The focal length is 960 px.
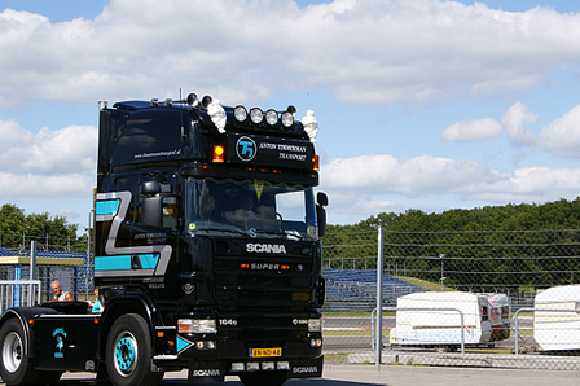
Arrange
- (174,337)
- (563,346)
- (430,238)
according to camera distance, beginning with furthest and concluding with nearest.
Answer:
(563,346) > (430,238) > (174,337)

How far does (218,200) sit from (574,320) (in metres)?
13.9

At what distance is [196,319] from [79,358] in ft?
7.57

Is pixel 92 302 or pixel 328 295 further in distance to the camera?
pixel 328 295

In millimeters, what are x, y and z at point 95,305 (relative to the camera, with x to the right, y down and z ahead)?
(-2859, 1643, 14027)

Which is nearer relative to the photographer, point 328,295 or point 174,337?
point 174,337

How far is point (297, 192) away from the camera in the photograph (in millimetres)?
13785

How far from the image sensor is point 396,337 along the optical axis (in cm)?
2897

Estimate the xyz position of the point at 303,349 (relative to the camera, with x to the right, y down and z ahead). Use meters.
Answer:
(0.19, 2.23, 13.66)

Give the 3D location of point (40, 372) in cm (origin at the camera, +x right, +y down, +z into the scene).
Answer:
(-389, 280, 1491)

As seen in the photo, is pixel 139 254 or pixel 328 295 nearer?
pixel 139 254

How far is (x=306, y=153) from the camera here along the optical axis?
14.0 meters

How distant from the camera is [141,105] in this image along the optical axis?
14.1 meters

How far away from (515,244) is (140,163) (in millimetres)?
8583

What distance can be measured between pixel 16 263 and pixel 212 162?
13085 millimetres

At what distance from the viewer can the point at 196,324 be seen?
1256 centimetres

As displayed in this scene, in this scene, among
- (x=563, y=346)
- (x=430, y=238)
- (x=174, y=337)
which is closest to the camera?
(x=174, y=337)

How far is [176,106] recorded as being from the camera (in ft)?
44.5

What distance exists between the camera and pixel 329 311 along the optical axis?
22.4 meters

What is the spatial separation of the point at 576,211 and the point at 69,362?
5137 cm

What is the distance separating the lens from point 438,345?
92.8 feet

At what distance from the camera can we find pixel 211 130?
13129 mm

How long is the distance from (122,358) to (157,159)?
279cm
